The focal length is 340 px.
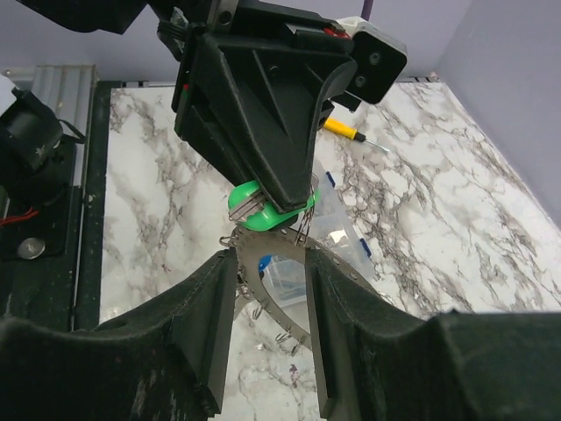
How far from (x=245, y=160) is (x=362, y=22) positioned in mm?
152

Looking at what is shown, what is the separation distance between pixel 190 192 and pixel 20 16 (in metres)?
0.403

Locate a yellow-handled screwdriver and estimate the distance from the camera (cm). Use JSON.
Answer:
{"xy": [351, 133], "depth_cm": 61.4}

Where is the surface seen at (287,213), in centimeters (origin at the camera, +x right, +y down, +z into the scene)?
(0.2, 0.0, 14.0)

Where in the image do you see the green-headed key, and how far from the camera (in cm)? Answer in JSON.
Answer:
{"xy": [263, 210], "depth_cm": 13.7}

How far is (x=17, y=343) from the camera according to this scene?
0.034 metres

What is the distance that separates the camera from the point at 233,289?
138mm

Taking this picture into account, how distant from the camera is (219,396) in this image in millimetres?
111

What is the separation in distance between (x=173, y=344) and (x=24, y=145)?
1.321ft

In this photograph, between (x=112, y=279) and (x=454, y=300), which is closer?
(x=112, y=279)

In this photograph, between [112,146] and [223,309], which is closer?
[223,309]

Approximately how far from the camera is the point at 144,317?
3.04 inches

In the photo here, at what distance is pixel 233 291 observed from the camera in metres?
0.138

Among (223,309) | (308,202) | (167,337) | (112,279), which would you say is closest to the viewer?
(167,337)

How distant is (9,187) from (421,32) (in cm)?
79.2

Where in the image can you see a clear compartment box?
(337, 219)

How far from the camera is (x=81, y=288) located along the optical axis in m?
0.414

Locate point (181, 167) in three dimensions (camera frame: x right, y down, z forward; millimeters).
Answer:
(-157, -71, 533)

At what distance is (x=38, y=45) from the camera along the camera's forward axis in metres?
0.582

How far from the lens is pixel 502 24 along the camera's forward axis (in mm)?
644
